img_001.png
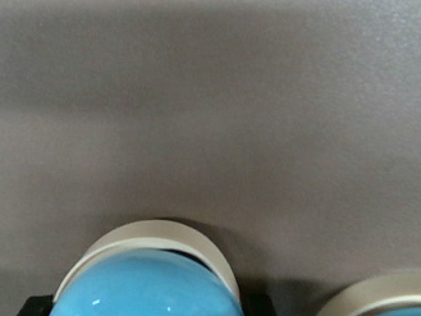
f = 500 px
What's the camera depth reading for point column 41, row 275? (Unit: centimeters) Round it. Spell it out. sixteen centimetres
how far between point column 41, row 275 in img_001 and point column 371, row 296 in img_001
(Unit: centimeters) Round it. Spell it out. ten centimetres
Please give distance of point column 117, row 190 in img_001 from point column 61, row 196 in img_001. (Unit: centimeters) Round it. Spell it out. two centimetres
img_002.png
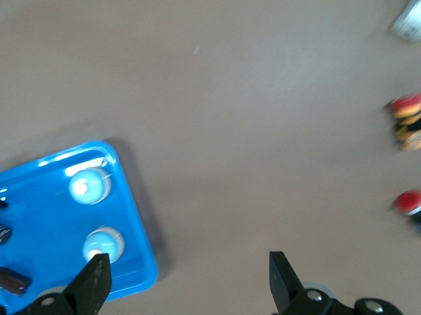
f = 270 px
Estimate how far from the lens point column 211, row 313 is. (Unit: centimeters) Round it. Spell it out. forty-eight centimetres
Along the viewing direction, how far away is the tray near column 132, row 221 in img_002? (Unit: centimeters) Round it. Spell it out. forty-four centimetres
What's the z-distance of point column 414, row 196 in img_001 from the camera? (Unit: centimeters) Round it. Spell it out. fourteen centimetres
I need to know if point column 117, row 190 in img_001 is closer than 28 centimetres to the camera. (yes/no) yes
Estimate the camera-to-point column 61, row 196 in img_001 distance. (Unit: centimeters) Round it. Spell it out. fifteen centimetres
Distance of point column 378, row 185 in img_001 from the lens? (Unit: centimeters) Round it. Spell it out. fourteen centimetres
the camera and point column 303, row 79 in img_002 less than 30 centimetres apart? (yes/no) no
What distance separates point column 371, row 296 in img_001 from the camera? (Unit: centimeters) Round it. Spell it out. fourteen centimetres
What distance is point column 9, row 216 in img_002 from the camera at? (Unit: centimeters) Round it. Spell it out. forty-eight centimetres
